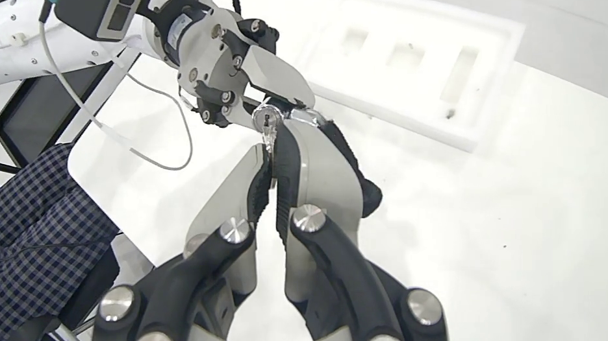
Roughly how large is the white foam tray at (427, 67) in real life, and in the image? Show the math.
Actual size ≈ 30.3 cm
Edge pixels: (322, 23), (499, 89)
Size in the image = √((499 - 322)² + (89 - 23)²) = 189 px
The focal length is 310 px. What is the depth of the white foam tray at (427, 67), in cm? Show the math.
Depth = focal length · actual size / size in the image = 310 · 30.3 / 189 = 49.7 cm
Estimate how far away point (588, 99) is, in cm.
41.9
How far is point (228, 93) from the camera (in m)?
0.23
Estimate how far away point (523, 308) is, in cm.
37.1
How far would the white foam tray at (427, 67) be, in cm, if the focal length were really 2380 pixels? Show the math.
Depth = focal length · actual size / size in the image = 2380 · 30.3 / 189 = 381.6 cm
